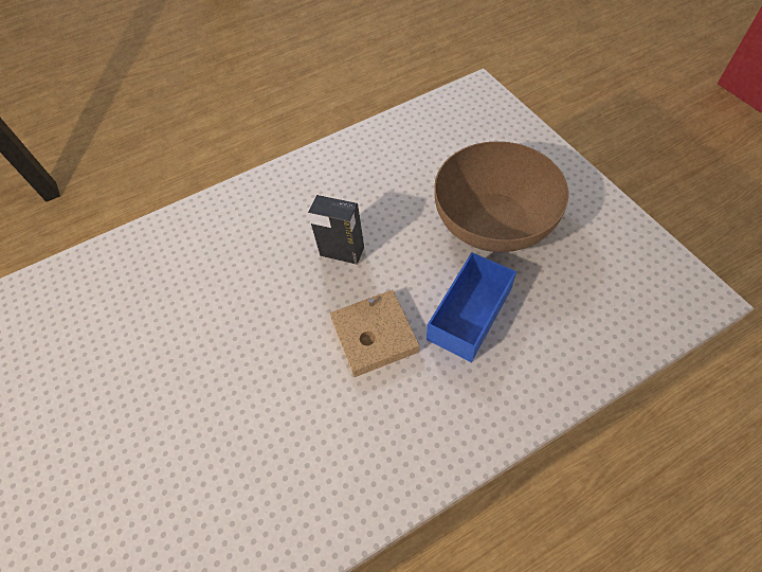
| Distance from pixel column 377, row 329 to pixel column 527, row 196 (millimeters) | 306 mm |
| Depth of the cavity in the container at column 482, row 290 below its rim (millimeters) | 40 mm |
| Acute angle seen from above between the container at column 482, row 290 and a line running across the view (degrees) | 59° |
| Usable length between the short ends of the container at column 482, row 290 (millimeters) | 117 mm |
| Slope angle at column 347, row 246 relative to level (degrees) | 90° |
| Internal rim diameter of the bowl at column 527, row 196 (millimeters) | 174 mm |
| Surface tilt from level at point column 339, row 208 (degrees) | 0° |
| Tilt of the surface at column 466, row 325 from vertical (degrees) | 90° |
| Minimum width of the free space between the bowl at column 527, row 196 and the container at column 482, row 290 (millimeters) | 9 mm |
